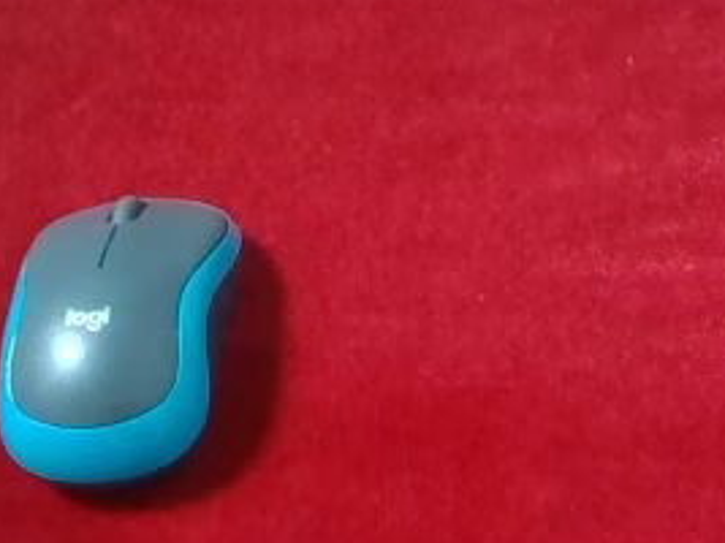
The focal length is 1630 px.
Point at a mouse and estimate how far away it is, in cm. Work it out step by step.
Location: (120, 286)
Endpoints: (6, 320), (209, 357)
Span in the image = √((209 − 6)² + (357 − 320)²) = 206 px
True span ≈ 5.4 cm
Depth = focal length × true span / span in the image = 1630 × 5.4 / 206 = 42.7 cm
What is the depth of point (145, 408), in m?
0.41
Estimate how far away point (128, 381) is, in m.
0.41
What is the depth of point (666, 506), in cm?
41.0
